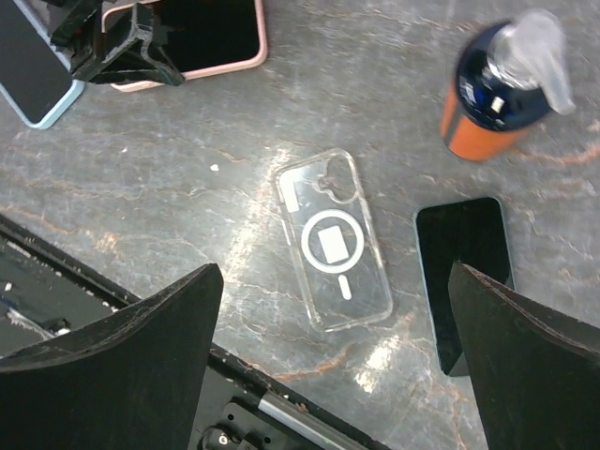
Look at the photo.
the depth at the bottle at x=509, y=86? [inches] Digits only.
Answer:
7.4
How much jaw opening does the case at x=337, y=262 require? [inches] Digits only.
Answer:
3.1
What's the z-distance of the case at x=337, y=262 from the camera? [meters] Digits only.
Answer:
0.358
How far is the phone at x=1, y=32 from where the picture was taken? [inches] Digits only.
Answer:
16.1
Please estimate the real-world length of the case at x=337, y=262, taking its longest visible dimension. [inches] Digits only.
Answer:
6.0
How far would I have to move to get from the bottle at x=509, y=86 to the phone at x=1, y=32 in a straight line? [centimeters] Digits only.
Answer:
49.5
